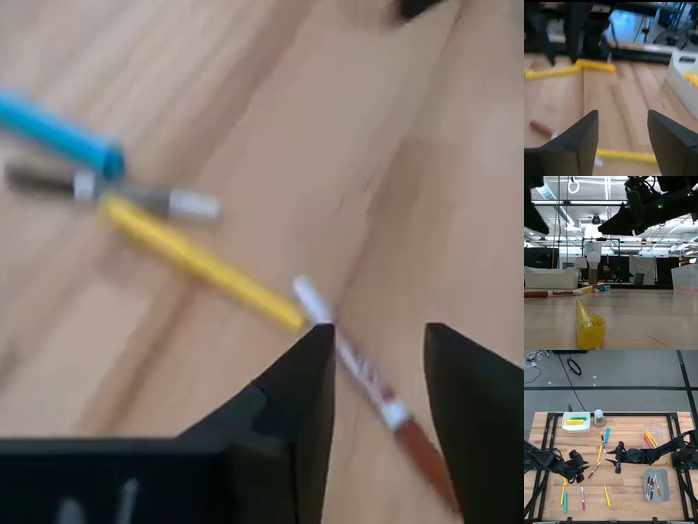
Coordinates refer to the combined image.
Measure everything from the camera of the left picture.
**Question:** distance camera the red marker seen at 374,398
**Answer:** 22.3 cm

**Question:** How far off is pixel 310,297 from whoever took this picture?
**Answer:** 24.8 cm

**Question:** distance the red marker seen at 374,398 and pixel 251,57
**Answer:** 26.5 cm

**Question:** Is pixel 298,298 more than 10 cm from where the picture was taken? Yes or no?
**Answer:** Yes

